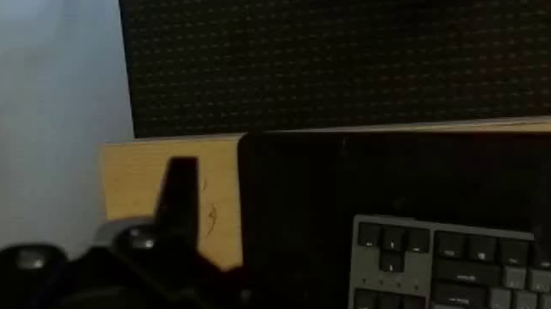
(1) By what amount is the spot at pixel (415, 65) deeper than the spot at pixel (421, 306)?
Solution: 0.81 m
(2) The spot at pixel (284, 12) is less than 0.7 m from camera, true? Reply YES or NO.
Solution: NO
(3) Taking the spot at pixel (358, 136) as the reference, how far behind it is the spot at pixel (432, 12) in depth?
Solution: 0.76 m
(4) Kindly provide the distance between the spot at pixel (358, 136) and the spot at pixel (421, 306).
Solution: 0.15 m
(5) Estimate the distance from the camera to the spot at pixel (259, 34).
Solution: 1.40 m
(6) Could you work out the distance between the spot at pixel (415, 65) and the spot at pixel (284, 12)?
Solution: 0.31 m
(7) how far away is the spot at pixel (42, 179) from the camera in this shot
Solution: 1.09 m
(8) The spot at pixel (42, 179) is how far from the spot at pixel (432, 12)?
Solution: 0.84 m
